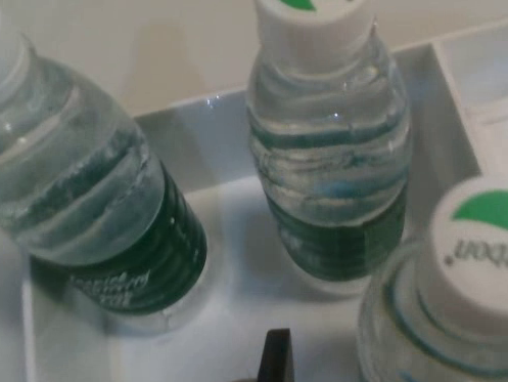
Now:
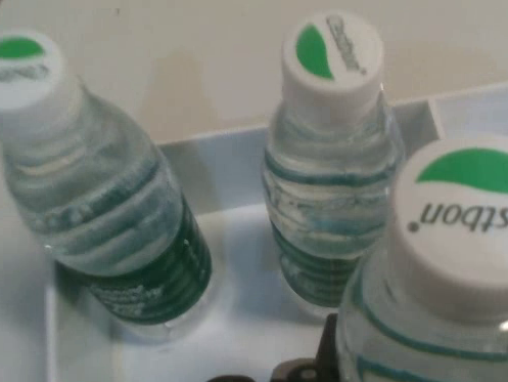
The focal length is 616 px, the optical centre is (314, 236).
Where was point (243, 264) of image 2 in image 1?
[243, 241]
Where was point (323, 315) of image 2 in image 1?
[333, 291]
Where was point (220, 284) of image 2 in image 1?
[219, 264]
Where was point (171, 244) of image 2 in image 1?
[153, 224]
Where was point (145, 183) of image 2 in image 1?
[119, 159]
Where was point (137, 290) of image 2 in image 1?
[121, 278]
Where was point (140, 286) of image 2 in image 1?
[124, 273]
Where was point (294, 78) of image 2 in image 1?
[270, 14]
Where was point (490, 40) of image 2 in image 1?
out of view
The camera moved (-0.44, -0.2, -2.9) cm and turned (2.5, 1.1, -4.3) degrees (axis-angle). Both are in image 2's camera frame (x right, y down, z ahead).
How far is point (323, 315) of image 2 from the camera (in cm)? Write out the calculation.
Match in image 1: (333, 291)
Lens distortion: small
Corrected for the turn = (333, 291) rotated by (-2.5, -1.1, 4.3) degrees = (316, 319)
Parallax in x = 316 - 323 = -7 px, too small to triangulate
Depth by eye ≈ 33.7 cm
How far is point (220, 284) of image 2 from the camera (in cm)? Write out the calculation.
Match in image 1: (219, 264)
Lens distortion: small
Corrected for the turn = (219, 264) rotated by (-2.5, -1.1, 4.3) degrees = (204, 283)
Parallax in x = 204 - 220 = -16 px
Pixels from centre = 204 - 314 = -110 px
Depth = (focal length × move right - pixels from centre × move ahead) / parallax = (616 × (-0.44) - (-110) × (-2.9)) / (-16) = (-271.04 - 319) / (-16) = -590.04 / (-16) = 36.9 cm
